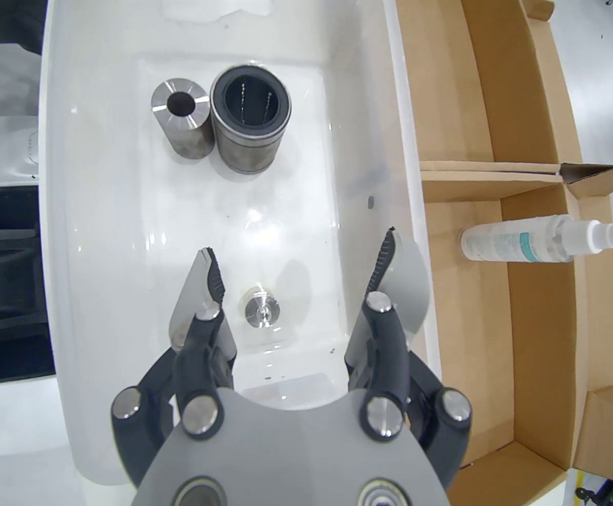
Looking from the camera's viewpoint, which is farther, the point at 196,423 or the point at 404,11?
the point at 404,11

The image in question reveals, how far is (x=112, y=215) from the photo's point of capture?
0.603 ft

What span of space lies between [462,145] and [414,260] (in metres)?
0.263

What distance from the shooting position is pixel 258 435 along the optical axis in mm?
55

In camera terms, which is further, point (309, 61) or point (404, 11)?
point (404, 11)

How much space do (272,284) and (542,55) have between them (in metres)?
0.589

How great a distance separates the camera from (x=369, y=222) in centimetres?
19.6

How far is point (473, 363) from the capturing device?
10.97 inches

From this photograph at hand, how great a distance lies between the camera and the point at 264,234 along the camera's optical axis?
22.2 centimetres

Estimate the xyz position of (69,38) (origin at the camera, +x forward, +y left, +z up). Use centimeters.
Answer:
(11.1, 12.6, 11.4)

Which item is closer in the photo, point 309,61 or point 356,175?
point 356,175

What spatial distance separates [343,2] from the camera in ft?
0.569

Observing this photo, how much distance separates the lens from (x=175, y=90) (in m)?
0.158

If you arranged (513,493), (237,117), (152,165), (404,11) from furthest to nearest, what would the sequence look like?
(404,11) > (513,493) > (152,165) > (237,117)

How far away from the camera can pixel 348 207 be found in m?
0.226

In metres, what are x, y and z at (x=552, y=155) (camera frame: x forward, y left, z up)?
(0.236, -0.255, 0.101)

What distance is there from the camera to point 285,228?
227 mm

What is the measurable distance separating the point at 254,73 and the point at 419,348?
0.205 m

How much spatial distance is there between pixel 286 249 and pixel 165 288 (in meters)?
0.106

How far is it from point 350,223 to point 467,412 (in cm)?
17.4

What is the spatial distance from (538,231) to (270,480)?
0.258m

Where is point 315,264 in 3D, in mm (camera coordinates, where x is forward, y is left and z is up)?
(234, -7, -11)

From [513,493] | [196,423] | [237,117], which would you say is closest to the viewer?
[196,423]
